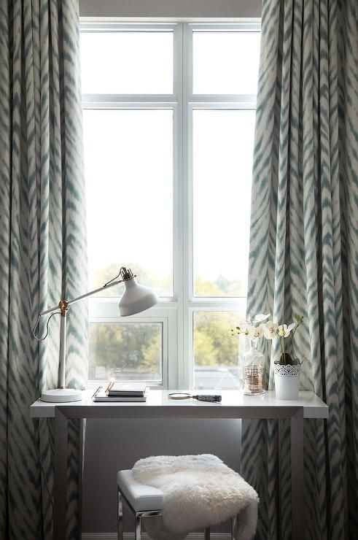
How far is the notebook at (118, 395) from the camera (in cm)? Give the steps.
Opposite edges: (92, 396), (146, 396)
Real span ≈ 22.7 cm
Apparent span = 146 - 92 = 54 px
Focal length ≈ 560 px
Distance from the camera = focal length · real span / apparent span = 560 · 22.7 / 54 = 235.4 cm
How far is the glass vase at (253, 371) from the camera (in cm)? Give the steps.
Opposite edges: (253, 342), (253, 395)
Real span ≈ 24.0 cm
Apparent span = 395 - 342 = 53 px
Distance from the camera = focal length · real span / apparent span = 560 · 24.0 / 53 = 253.6 cm
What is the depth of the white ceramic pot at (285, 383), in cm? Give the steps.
Opposite edges: (287, 364), (287, 400)
Real span ≈ 15.2 cm
Apparent span = 400 - 364 = 36 px
Distance from the camera = focal length · real span / apparent span = 560 · 15.2 / 36 = 236.4 cm
